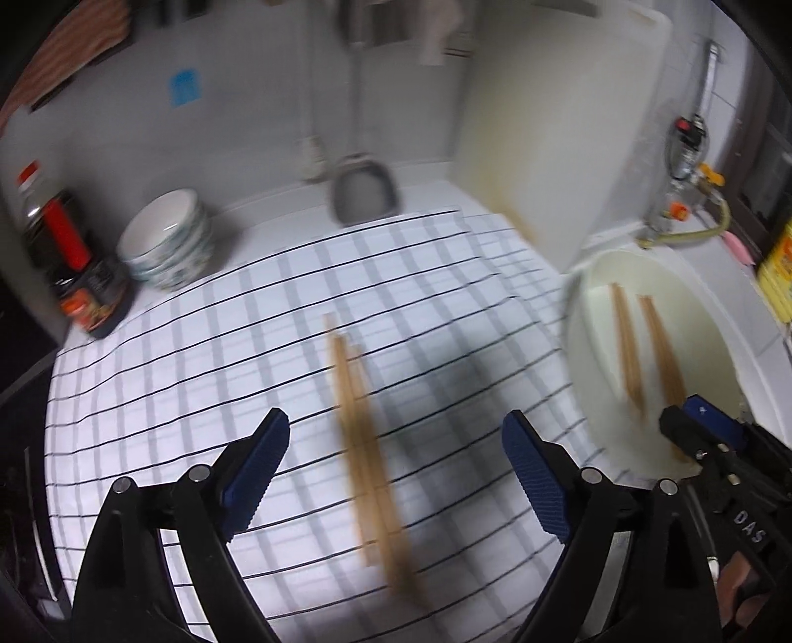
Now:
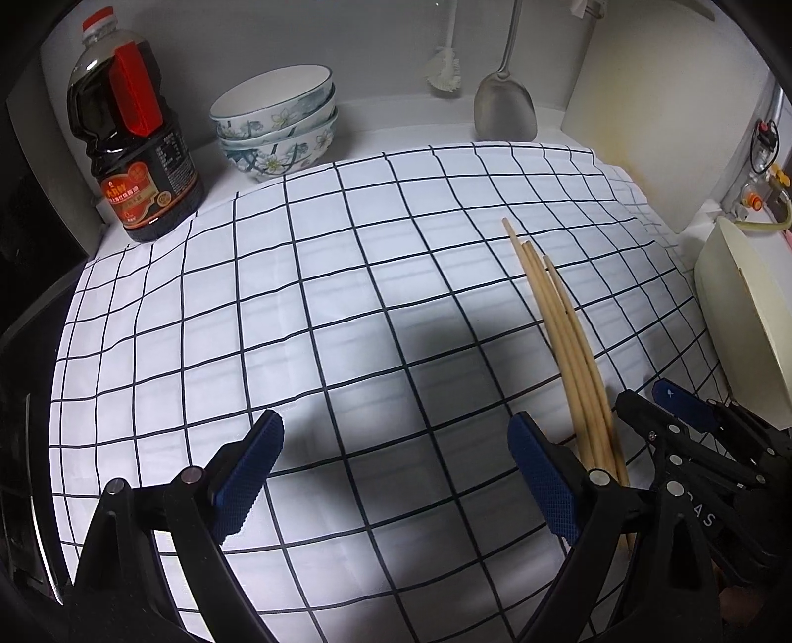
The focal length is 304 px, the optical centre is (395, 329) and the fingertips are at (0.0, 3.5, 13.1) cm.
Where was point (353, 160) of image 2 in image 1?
[221, 274]
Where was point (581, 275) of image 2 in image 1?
[394, 357]
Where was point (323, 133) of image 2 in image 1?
[196, 256]
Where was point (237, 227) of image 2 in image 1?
[148, 337]
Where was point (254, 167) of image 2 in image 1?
[155, 287]
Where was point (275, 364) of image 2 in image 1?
[169, 438]
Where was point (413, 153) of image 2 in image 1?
[265, 260]
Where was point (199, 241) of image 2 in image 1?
[127, 347]
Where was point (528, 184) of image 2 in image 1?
[370, 267]
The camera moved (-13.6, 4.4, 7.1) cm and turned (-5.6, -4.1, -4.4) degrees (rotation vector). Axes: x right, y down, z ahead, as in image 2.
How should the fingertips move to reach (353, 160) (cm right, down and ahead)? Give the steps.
Same point in image 1: (221, 274)
Lens distortion: too large to triangulate
Estimated depth ≈ 24.6 cm
Right of the camera ≈ -3.8 cm
Down from the camera ≈ -15.4 cm
Offset = (right, down, depth) - fingertips = (-3.8, -15.4, 24.6) - (0.0, 3.5, 13.1) = (-3.8, -18.9, 11.5) cm
If I closed now, would that point be between the fingertips? no
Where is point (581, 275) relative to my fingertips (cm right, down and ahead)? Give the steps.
Same point in image 1: (394, 357)
Lens distortion: too large to triangulate
Estimated depth ≈ 21.6 cm
Right of the camera ≈ 15.5 cm
Down from the camera ≈ -4.5 cm
Offset = (right, down, depth) - fingertips = (15.5, -4.5, 21.6) - (0.0, 3.5, 13.1) = (15.5, -8.0, 8.5) cm
If I closed now, would that point be between the fingertips? no
